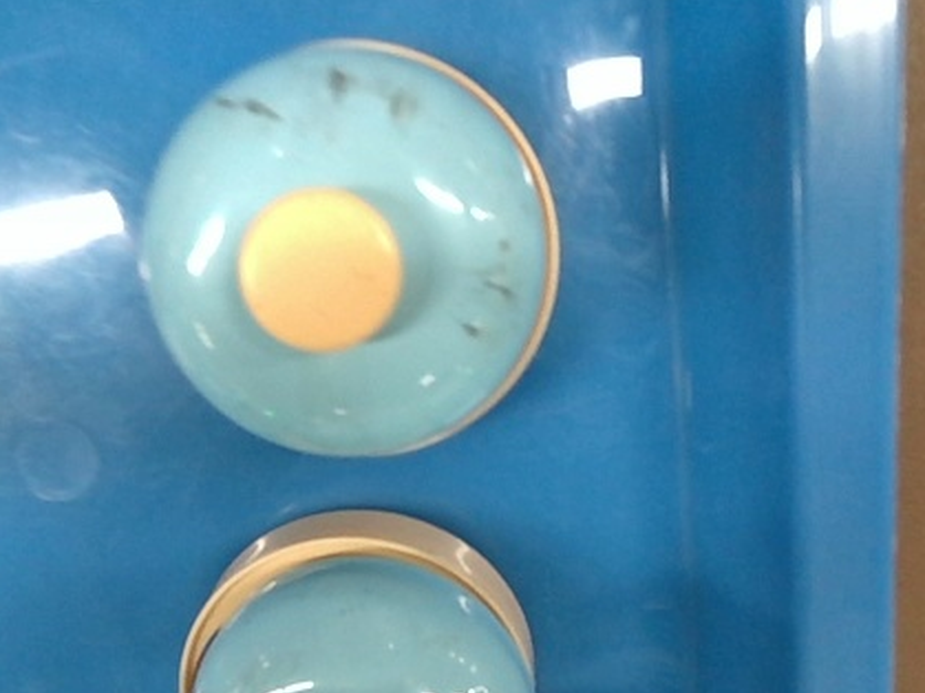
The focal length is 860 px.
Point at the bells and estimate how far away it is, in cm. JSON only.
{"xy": [352, 246], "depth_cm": 10.3}
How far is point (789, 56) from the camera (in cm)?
10.9
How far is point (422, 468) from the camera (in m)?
0.154
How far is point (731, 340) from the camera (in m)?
0.131
